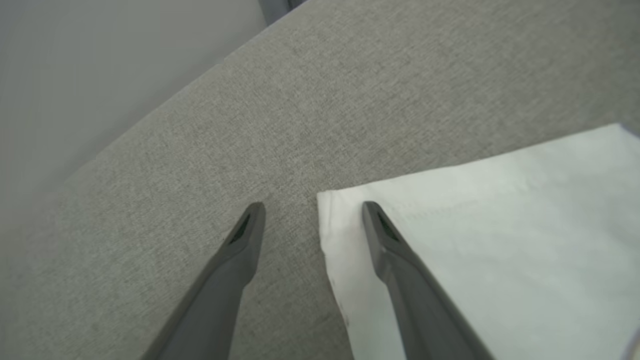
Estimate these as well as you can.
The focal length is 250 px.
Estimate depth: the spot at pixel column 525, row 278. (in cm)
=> 9.3 centimetres from the camera.
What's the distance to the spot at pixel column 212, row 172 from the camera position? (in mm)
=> The camera is 125 millimetres from the spot at pixel column 212, row 172.
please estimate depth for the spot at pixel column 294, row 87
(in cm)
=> Around 13.1 centimetres.
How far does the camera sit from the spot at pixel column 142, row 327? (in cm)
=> 11.1 centimetres.
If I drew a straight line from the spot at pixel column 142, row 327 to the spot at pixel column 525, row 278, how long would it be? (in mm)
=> About 167 millimetres.
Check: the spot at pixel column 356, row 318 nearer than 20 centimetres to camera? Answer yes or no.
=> yes
